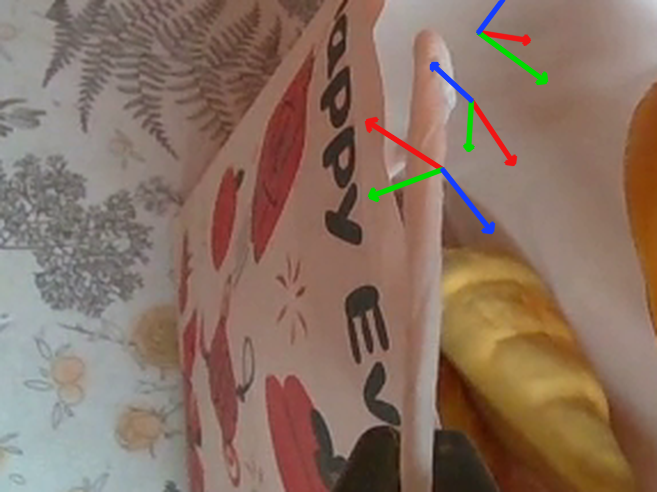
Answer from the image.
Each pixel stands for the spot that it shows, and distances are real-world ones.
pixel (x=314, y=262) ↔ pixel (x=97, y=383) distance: 8.9 in
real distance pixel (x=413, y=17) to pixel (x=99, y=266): 9.1 in
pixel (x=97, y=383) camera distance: 15.4 in
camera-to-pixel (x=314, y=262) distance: 7.6 in
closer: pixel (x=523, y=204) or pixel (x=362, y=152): pixel (x=362, y=152)
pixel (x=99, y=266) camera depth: 15.8 in
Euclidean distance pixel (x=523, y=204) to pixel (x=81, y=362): 7.7 in
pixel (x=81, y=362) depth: 15.4 in
